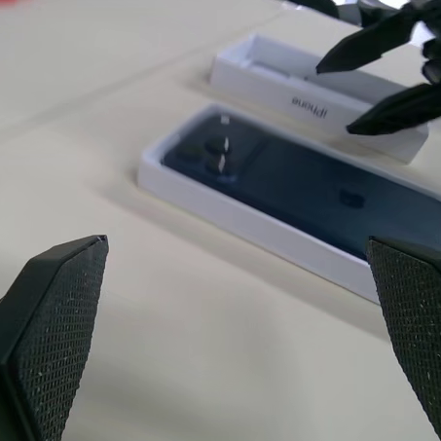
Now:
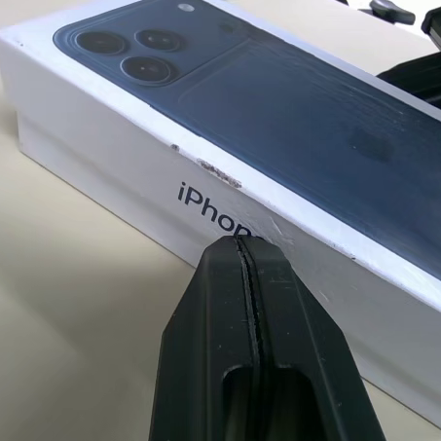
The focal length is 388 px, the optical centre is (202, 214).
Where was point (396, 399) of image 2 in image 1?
hidden
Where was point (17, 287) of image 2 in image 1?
[173, 254]
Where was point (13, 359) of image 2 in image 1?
[186, 292]
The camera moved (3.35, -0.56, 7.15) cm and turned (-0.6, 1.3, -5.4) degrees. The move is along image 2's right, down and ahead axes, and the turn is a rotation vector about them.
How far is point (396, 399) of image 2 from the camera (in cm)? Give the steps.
In image 1: hidden, so can't triangulate
Estimated depth ≈ 11.3 cm
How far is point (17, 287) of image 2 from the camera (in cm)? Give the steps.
In image 1: (173, 254)
Lens distortion: small
Corrected for the turn = (173, 254) rotated by (0.6, -1.3, 5.4) degrees = (161, 247)
Parallax in x = 161 - 17 = 144 px
Pixels from centre = 161 - 202 = -41 px
Depth = (focal length · move right - pixels from centre · move ahead) / parallax = (388 · 3.35 - (-41) · 7.15) / 144 = (1299.8 - (-293.15)) / 144 = 1592.95 / 144 = 11.1 cm
